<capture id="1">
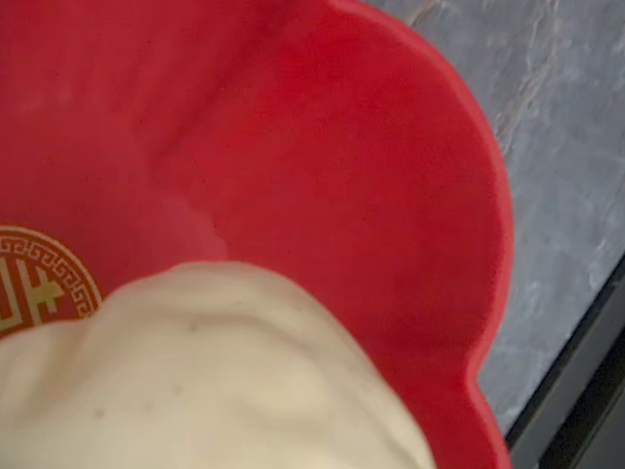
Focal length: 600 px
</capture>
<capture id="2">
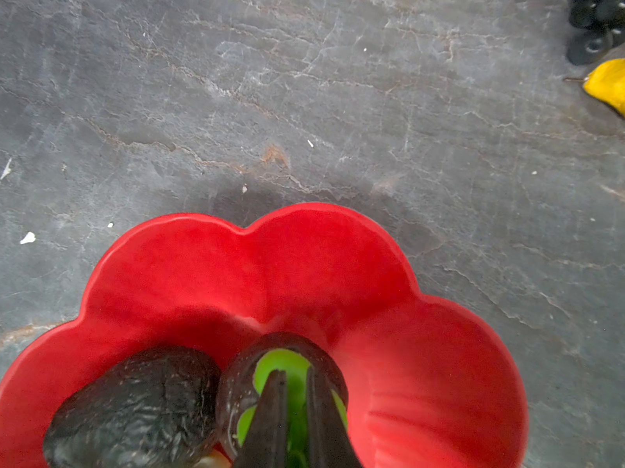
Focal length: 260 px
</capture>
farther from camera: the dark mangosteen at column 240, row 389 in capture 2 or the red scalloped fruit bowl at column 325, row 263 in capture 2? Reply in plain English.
Comparing the red scalloped fruit bowl at column 325, row 263 in capture 2 and the dark mangosteen at column 240, row 389 in capture 2, the more distant object is the red scalloped fruit bowl.
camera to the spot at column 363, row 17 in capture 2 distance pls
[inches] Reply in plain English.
Seen from the camera, the spot at column 363, row 17 in capture 2 lies at a depth of 7.3 in.
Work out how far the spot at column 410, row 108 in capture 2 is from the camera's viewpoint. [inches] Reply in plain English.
The depth at the spot at column 410, row 108 in capture 2 is 7.2 in.
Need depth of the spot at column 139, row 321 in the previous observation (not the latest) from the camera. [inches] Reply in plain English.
The spot at column 139, row 321 in the previous observation (not the latest) lies at roughly 2.9 in from the camera.
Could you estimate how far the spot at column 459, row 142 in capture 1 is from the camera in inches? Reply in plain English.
The estimated depth of the spot at column 459, row 142 in capture 1 from the camera is 5.7 in.
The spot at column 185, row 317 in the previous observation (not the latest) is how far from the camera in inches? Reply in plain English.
The z-distance from the camera to the spot at column 185, row 317 in the previous observation (not the latest) is 2.9 in.
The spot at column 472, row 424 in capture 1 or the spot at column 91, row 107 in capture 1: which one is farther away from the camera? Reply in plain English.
Of the spot at column 472, row 424 in capture 1 and the spot at column 91, row 107 in capture 1, the one sitting further away is the spot at column 91, row 107 in capture 1.
